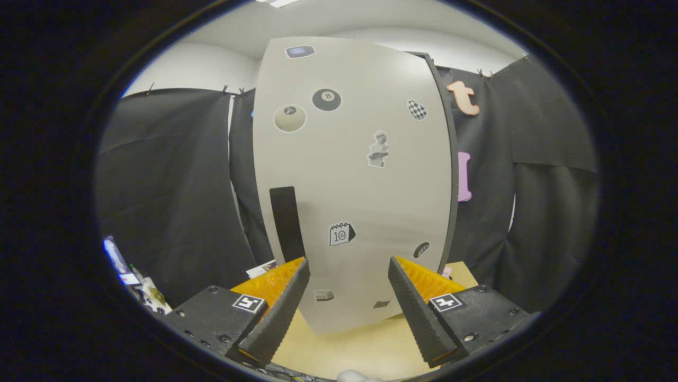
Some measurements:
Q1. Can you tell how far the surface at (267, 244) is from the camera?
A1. About 107 centimeters.

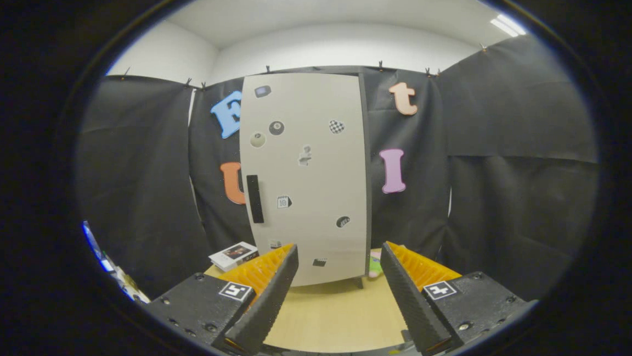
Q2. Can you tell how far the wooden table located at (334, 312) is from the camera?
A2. About 48 centimeters.

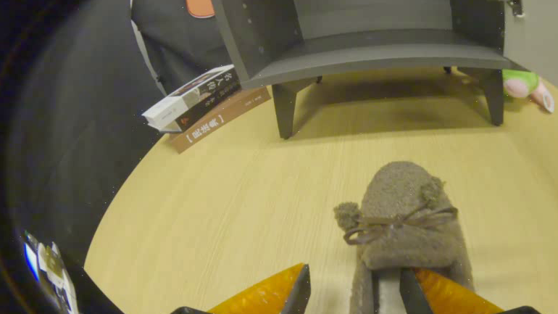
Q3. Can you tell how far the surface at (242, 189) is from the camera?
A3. About 34 centimeters.

